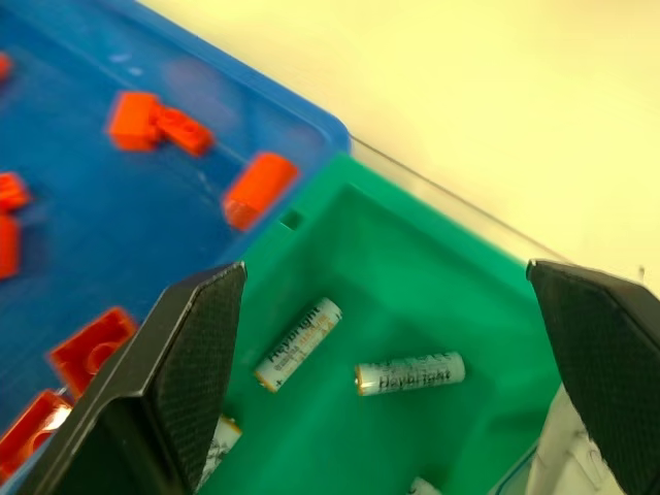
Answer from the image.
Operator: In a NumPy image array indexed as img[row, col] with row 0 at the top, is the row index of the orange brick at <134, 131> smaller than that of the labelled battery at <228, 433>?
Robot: yes
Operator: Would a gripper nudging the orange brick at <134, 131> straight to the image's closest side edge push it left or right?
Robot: left
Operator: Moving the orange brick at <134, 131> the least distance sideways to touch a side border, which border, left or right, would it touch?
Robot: left
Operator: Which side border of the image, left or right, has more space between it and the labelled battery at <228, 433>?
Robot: right
